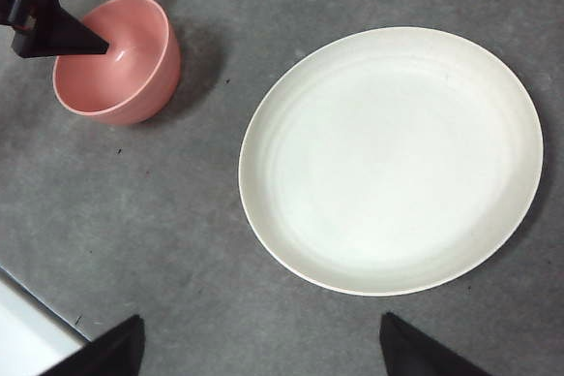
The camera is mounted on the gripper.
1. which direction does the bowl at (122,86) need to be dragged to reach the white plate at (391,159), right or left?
Right
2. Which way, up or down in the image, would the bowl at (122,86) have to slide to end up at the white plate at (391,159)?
Down
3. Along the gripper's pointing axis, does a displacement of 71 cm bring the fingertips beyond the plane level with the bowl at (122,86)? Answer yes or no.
Yes
